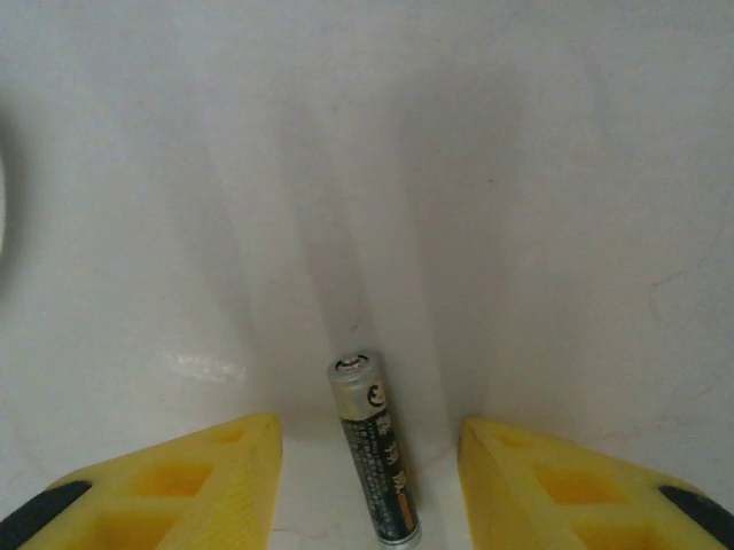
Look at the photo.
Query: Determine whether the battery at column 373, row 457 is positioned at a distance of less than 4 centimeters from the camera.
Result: no
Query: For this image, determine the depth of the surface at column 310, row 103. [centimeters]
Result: 7.7 centimeters
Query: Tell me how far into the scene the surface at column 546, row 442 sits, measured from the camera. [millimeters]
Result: 77 millimeters
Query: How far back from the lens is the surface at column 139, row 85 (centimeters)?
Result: 8.0 centimeters
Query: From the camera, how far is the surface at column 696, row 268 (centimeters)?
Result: 7.6 centimeters
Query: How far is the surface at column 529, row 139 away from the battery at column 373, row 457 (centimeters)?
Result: 6.4 centimeters
